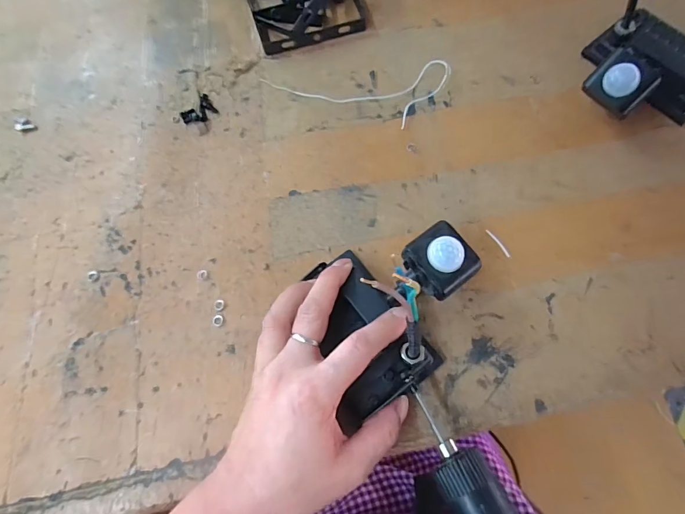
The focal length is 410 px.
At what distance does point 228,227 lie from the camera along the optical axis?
13.31 inches

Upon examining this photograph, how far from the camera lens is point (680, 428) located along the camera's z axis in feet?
3.252

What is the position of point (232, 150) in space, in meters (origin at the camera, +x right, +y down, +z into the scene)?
(-0.095, -0.093, 0.362)

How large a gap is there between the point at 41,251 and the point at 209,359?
0.551 ft

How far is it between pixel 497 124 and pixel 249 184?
22.1 cm

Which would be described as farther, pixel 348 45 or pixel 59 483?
pixel 348 45

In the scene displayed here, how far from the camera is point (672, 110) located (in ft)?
1.111

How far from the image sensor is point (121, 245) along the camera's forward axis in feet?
1.095

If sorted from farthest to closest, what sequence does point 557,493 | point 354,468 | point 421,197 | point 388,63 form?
point 557,493 → point 388,63 → point 421,197 → point 354,468

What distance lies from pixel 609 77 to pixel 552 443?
899mm

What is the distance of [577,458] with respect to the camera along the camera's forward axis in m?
0.927

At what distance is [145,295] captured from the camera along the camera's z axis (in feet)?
1.053

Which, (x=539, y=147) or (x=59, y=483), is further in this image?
(x=539, y=147)

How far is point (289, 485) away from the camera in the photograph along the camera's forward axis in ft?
0.729

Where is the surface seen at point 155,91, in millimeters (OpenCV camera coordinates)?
(-172, -152, 387)

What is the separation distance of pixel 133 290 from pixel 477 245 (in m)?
0.270

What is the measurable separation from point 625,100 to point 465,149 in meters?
0.123

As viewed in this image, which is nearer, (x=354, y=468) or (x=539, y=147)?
(x=354, y=468)

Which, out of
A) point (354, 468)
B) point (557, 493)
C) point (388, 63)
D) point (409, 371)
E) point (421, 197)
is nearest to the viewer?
point (354, 468)

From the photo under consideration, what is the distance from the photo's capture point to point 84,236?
13.36 inches

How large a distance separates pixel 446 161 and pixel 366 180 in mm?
70

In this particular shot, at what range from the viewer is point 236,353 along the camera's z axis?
0.304 meters

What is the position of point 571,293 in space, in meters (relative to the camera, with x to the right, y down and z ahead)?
(0.170, 0.027, 0.296)
